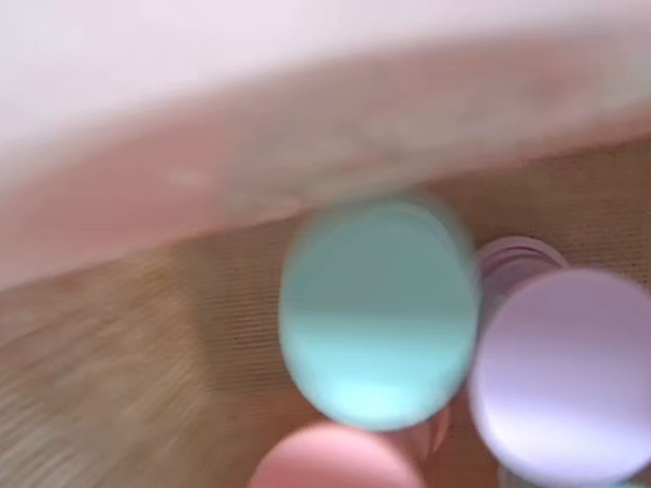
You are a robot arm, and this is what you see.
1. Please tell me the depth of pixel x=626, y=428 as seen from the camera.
12.0 centimetres
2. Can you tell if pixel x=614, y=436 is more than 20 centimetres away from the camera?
No
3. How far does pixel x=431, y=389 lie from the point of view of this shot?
12.9 centimetres
